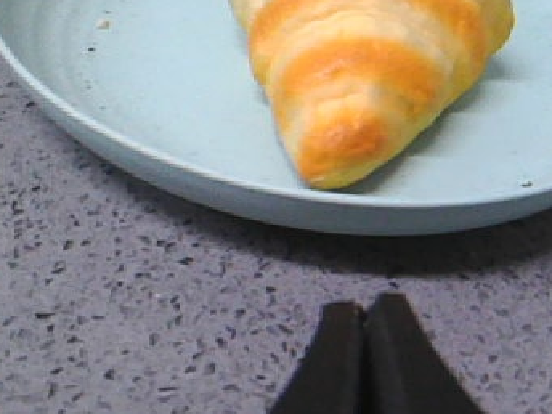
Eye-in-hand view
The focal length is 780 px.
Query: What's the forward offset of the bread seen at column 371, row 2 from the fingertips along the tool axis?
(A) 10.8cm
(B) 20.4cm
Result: A
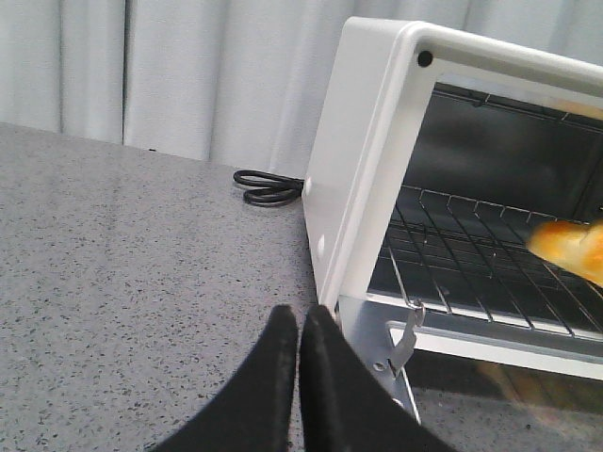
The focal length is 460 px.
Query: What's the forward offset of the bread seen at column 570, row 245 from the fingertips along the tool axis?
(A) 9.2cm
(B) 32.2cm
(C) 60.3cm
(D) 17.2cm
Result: D
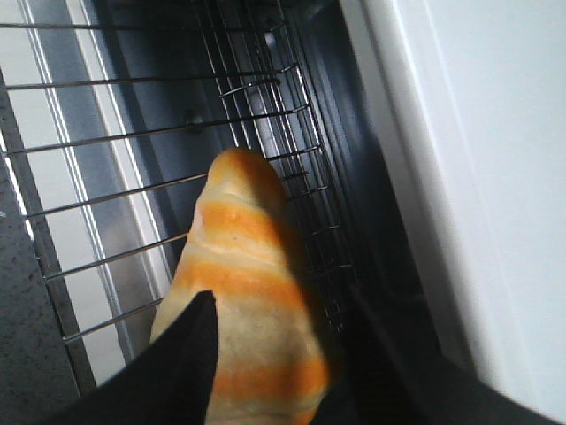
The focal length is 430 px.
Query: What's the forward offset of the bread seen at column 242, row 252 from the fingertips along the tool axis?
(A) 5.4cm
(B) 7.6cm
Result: A
